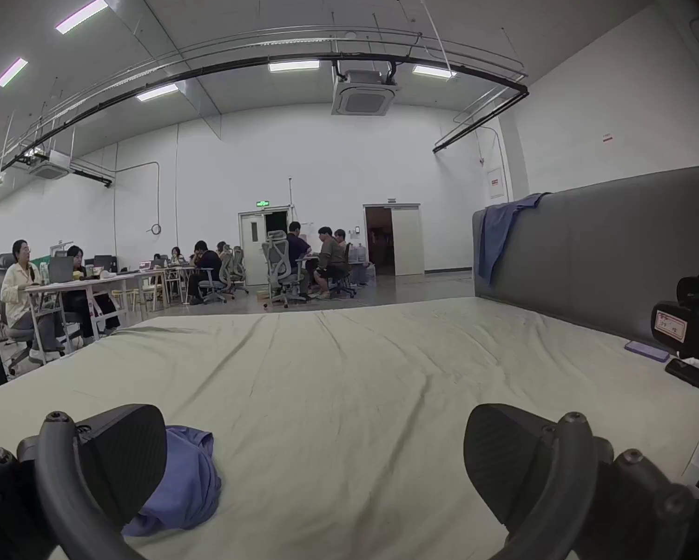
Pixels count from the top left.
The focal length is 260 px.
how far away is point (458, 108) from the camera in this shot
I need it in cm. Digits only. 705.0
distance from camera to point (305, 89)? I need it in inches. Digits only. 232.3
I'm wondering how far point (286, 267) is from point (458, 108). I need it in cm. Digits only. 772.2
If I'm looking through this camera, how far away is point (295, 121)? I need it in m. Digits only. 6.704
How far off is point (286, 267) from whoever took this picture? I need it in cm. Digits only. 392.3
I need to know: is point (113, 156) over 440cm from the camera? yes
